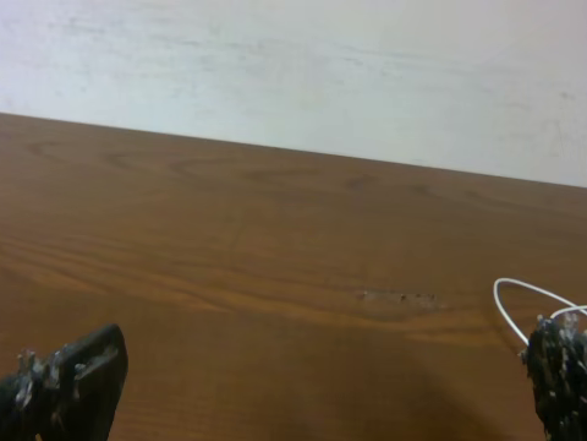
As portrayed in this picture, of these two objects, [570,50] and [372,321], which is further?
[570,50]

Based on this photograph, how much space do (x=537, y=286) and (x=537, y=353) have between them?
0.346 metres

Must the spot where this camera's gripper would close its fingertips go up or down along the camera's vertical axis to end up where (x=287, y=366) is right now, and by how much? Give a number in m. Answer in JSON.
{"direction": "down", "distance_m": 0.071}

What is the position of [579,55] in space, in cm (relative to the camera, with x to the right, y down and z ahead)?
(37.4, -21.6, 49.0)

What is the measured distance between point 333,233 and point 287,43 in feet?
0.922

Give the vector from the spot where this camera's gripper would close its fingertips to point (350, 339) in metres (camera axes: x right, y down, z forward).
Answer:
(0.039, 0.059, 0.215)

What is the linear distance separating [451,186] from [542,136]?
0.155 m

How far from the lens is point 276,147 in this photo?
2.040 ft

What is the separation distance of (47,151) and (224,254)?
1.110 feet

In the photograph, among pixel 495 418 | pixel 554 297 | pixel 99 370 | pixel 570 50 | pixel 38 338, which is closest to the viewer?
pixel 99 370

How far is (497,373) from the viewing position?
288mm

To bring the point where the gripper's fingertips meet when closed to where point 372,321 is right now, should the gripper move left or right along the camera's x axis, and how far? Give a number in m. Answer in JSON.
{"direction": "right", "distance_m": 0.060}

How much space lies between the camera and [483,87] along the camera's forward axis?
529 millimetres

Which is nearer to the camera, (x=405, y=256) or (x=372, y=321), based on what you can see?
(x=372, y=321)

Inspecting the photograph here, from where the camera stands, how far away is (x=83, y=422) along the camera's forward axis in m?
0.085

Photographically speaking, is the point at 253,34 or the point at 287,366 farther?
the point at 253,34

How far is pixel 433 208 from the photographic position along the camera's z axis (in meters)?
0.492

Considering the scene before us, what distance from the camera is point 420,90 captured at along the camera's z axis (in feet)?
1.784

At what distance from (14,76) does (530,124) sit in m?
0.775

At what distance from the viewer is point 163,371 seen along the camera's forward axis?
0.914ft

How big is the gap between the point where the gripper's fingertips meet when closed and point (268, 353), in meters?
0.213

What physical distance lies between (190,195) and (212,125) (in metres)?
0.179

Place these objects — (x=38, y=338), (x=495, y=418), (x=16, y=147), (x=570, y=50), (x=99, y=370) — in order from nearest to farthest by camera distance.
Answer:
(x=99, y=370), (x=495, y=418), (x=38, y=338), (x=570, y=50), (x=16, y=147)

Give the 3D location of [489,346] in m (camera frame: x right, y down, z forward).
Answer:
(0.159, 0.102, 0.311)

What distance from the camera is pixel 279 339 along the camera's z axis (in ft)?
1.006

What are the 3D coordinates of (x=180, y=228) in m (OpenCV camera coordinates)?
(-0.118, 0.008, 0.425)

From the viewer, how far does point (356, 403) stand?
0.264 metres
